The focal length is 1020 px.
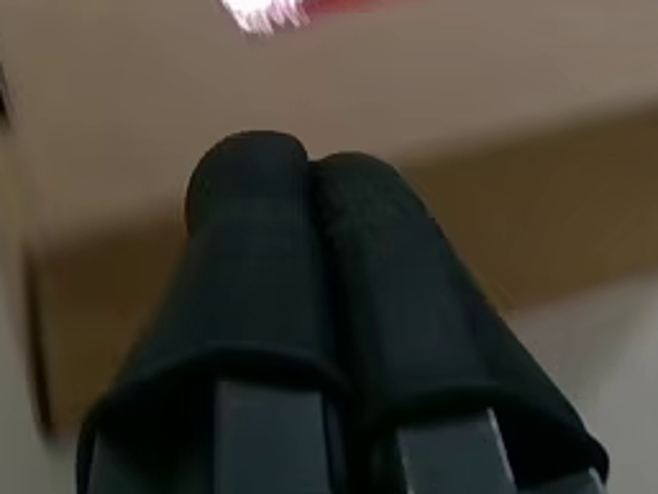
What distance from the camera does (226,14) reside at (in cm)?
19.1

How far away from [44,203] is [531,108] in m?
0.08

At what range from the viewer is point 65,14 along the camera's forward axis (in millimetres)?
190

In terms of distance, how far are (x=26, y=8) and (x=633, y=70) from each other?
0.12 m

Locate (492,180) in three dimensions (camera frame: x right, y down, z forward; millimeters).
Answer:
(28, -12, 177)

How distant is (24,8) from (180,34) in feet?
0.11

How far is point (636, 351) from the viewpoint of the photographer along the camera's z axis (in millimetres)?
217

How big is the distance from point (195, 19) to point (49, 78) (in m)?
0.03

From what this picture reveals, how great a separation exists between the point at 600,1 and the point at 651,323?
0.226 feet

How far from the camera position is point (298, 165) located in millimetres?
94

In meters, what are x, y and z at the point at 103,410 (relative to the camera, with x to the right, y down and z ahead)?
(-0.016, 0.012, 0.072)

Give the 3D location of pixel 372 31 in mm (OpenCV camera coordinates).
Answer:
(8, -41, 189)

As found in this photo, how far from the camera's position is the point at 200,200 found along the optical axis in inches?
3.51

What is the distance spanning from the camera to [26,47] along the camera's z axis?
181 mm

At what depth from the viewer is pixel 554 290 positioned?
216 millimetres

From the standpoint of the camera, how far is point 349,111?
0.556 ft

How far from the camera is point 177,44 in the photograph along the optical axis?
7.20 inches
